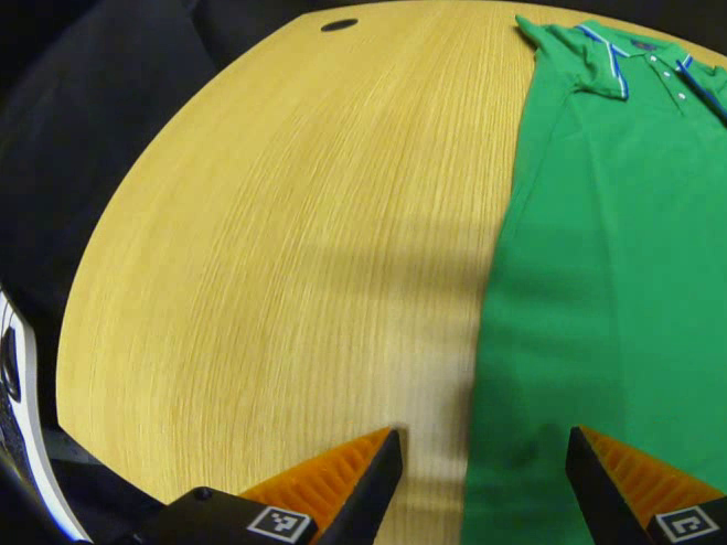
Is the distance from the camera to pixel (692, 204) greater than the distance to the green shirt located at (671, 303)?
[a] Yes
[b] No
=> a
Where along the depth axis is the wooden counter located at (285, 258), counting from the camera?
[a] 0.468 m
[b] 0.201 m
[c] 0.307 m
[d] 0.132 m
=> b
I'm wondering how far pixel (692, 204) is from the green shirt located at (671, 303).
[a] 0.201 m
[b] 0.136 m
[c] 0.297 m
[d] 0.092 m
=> d
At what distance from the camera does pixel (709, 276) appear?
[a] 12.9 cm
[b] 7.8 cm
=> a
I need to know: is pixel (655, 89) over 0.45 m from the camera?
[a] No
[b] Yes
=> a
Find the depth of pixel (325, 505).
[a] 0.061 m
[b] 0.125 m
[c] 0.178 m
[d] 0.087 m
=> d
